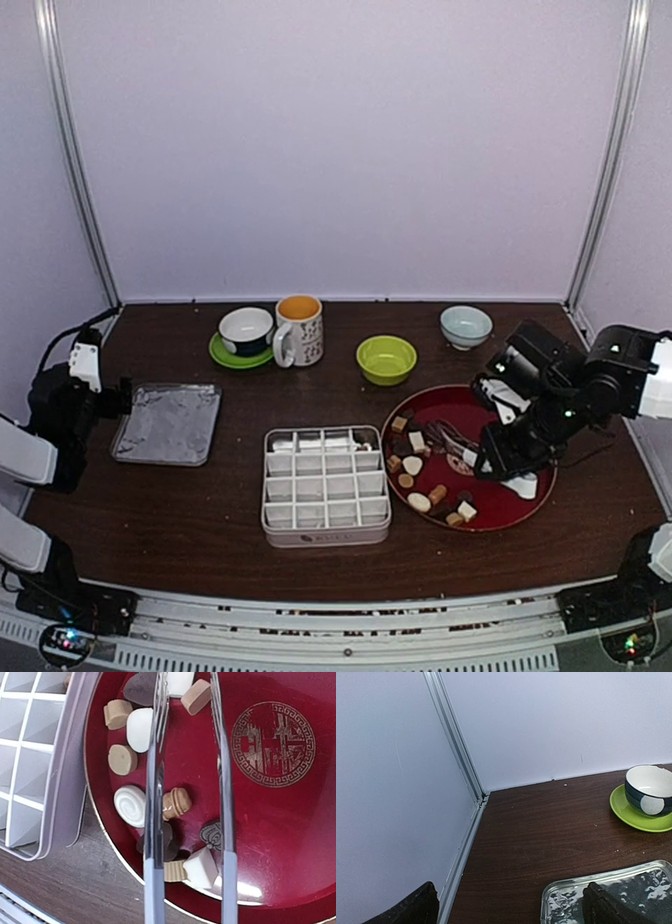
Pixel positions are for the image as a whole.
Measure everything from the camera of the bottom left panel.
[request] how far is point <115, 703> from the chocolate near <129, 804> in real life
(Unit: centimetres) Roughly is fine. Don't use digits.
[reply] Eight centimetres.
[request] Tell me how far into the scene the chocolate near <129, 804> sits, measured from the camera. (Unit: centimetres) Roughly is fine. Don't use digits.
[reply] Twenty centimetres.
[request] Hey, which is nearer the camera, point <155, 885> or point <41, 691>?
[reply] Point <155, 885>.
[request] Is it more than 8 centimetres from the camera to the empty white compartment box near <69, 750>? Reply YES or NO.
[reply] YES.
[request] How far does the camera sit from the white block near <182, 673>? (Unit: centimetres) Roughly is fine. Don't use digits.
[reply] Eighteen centimetres.
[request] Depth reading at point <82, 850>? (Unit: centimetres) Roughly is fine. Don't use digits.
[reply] Twenty-three centimetres.
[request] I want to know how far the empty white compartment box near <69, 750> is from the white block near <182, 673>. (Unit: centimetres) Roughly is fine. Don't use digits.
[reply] Eleven centimetres.
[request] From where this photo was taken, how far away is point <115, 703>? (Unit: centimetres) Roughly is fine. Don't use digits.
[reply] Nineteen centimetres.
